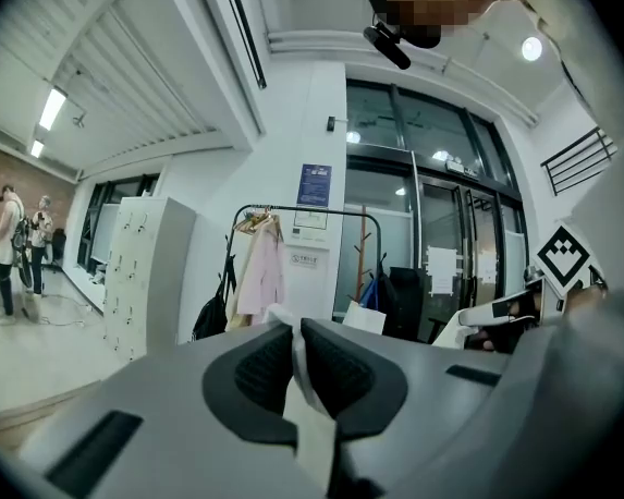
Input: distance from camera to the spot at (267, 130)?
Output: 165 cm
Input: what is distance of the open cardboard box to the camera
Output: No open cardboard box in this image
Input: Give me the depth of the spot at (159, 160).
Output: 171 cm
